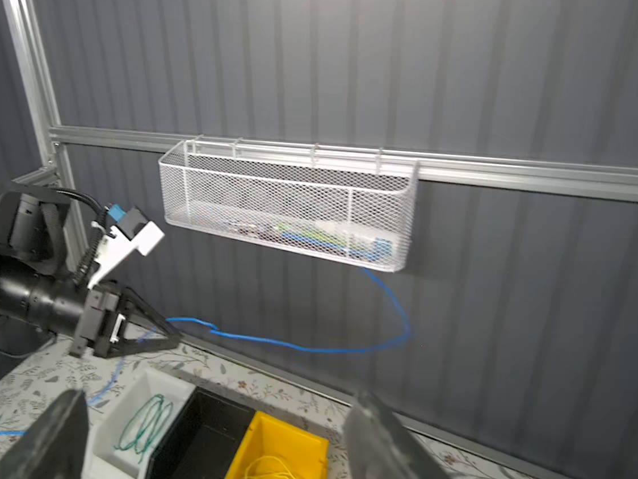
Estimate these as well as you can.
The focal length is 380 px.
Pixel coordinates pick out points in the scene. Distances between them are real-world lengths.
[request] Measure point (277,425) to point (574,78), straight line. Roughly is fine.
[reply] approx 60 centimeters
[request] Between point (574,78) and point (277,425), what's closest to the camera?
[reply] Point (574,78), I think.
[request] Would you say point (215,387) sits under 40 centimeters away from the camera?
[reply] no
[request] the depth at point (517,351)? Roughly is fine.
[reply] The camera is 70 centimeters from point (517,351).
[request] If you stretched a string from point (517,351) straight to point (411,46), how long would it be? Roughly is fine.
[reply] It comes to 46 centimeters.
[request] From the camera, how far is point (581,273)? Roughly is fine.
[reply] Approximately 62 centimeters.
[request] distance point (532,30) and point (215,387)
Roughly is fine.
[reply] That's roughly 75 centimeters.
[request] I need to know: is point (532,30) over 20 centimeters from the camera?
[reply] yes
